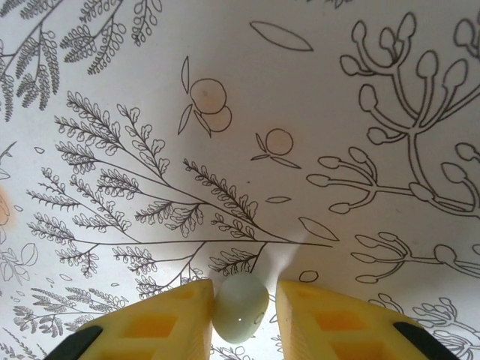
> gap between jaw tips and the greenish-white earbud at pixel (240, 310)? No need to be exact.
7 mm
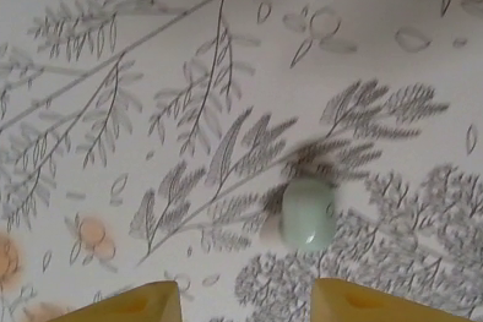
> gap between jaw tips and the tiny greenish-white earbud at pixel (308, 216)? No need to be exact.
46 mm
